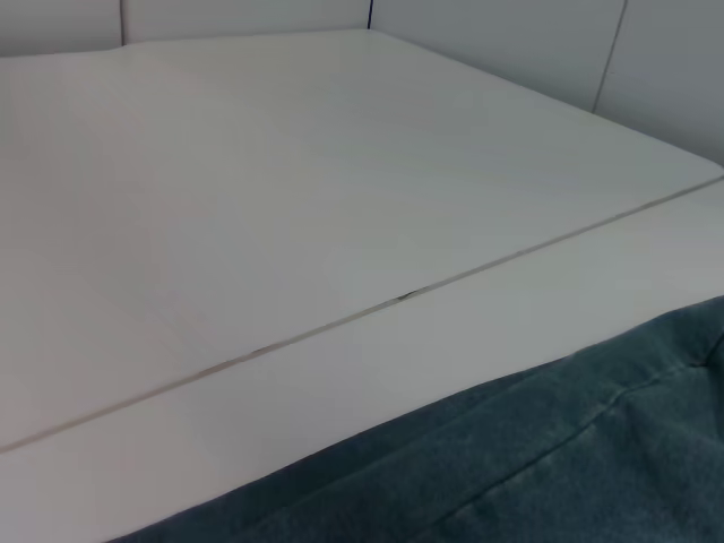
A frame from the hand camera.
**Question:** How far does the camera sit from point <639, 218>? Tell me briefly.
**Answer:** Point <639, 218> appears at a camera distance of 0.582 m.

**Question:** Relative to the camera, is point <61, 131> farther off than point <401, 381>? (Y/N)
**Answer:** Y

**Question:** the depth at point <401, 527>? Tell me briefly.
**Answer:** Point <401, 527> has a depth from the camera of 0.283 m.

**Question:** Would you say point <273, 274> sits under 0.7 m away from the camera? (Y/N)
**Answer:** Y

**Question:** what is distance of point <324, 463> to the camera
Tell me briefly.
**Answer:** The depth of point <324, 463> is 0.310 m.

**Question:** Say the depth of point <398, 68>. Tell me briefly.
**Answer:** Point <398, 68> appears at a camera distance of 0.904 m.

